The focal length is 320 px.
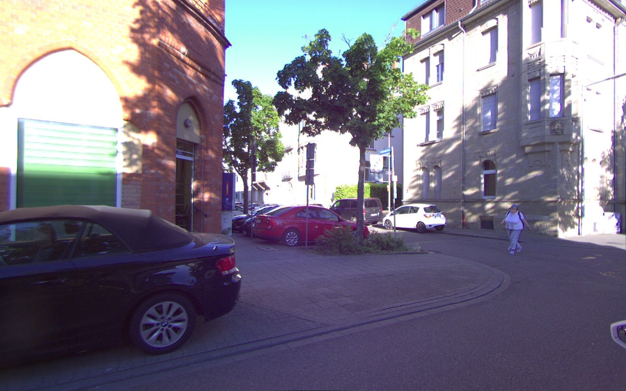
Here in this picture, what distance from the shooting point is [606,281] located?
245 inches

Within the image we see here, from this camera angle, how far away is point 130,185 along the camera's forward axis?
637 centimetres

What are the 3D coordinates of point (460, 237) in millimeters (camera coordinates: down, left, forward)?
(1693, -6545, 14438)

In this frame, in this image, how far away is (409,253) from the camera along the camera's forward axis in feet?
32.1

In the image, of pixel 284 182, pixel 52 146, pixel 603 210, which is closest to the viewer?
pixel 603 210

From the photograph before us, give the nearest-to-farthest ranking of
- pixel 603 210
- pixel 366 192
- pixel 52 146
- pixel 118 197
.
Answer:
pixel 118 197 < pixel 603 210 < pixel 52 146 < pixel 366 192

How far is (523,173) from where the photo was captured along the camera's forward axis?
1612 cm

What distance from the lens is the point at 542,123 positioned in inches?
594

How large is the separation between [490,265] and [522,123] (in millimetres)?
10772

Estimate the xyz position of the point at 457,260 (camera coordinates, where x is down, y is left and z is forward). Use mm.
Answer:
(1654, -3893, 8772)

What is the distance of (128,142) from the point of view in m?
6.37

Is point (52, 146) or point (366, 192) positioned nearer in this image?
point (52, 146)

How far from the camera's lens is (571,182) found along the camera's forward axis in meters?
15.9

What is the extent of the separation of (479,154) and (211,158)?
1549 cm

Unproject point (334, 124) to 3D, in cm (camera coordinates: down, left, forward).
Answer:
(-222, -61, 1016)

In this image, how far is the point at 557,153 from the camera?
1506 centimetres

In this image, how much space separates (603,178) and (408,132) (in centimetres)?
1116

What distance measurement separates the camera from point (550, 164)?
14904 millimetres

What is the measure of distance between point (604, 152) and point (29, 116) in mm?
24546

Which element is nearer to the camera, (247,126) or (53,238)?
(53,238)

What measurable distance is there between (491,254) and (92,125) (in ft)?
35.5

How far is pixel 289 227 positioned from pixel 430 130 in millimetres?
13968

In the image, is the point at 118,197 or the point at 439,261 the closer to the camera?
the point at 118,197
